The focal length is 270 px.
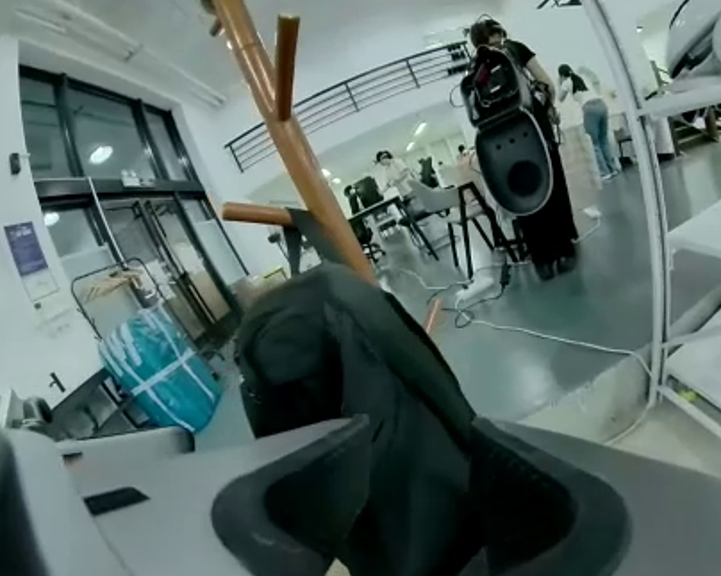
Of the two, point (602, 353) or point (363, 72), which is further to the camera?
point (363, 72)

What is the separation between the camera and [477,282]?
1598mm

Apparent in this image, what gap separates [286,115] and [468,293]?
1.524 meters

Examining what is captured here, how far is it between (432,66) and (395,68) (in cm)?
87.5

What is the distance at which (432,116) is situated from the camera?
209.46 inches

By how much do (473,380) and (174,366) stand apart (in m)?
2.017

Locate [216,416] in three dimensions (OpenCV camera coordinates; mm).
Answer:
(-1110, 950, 1868)

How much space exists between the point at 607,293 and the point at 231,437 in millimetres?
2212

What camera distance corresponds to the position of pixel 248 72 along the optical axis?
9.41 inches

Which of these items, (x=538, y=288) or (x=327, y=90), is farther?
(x=327, y=90)

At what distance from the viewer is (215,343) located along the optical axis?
3.627m

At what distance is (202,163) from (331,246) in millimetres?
5892

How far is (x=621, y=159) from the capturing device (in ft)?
7.794

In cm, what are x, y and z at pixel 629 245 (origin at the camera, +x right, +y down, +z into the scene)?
(153.8, -25.8, 107.0)

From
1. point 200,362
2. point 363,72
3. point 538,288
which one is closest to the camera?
point 538,288

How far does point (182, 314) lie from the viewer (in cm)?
334.1

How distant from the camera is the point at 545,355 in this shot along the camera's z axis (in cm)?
85.7

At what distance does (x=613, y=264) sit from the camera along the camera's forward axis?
3.380 feet

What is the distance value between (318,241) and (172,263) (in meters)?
4.179

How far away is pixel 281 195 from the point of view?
594.9cm

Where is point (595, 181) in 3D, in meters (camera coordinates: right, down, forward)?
(1.414, -0.681, 1.192)

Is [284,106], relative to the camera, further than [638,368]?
No

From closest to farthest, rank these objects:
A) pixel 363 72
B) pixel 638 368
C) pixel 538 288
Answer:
1. pixel 638 368
2. pixel 538 288
3. pixel 363 72
